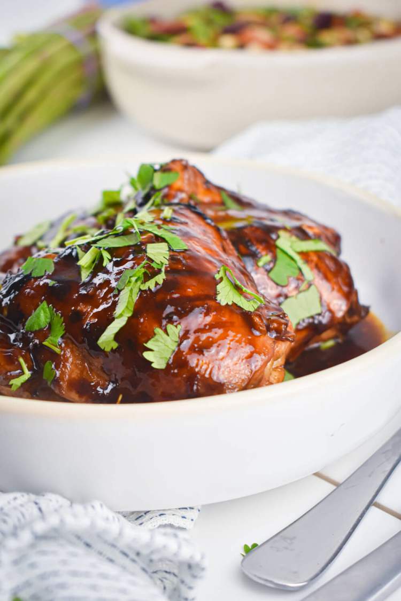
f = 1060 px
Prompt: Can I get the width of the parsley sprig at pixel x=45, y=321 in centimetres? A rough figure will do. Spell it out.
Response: two centimetres

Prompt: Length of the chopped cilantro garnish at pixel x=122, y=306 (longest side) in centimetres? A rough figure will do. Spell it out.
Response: three centimetres

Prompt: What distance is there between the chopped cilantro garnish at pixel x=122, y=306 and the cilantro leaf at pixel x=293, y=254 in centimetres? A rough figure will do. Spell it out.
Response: ten centimetres

